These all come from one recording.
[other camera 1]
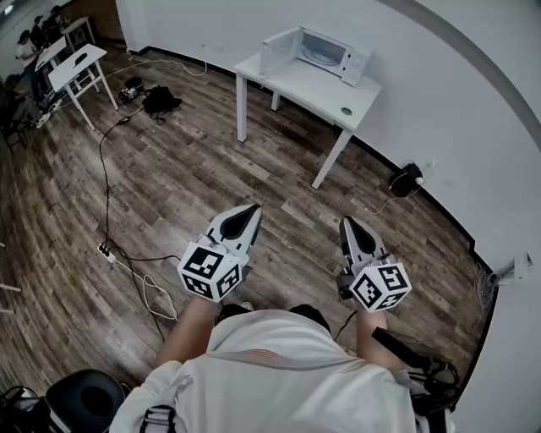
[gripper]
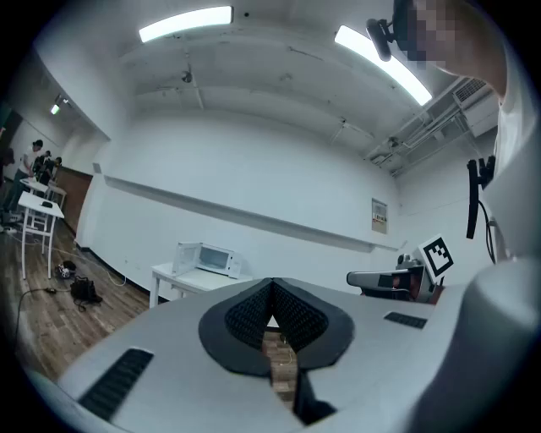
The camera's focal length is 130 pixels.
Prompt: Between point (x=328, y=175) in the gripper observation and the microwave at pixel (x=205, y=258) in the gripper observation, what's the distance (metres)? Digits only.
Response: 2.03

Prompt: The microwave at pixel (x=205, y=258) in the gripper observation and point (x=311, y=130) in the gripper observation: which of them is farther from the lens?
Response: point (x=311, y=130) in the gripper observation

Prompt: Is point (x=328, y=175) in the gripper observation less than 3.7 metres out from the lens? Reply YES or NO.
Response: YES

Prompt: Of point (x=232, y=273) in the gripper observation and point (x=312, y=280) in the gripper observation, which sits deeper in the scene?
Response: point (x=312, y=280) in the gripper observation

